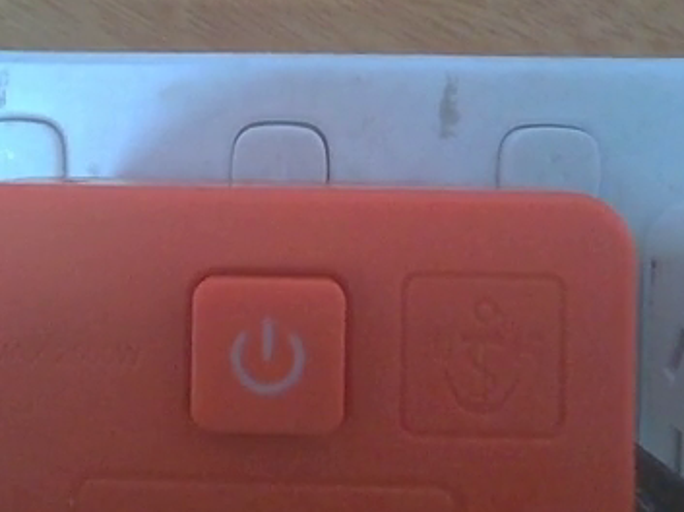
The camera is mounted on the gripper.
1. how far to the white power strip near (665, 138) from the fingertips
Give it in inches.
3.0
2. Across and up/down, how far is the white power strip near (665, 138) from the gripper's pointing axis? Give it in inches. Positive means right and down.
(2.4, -0.9)
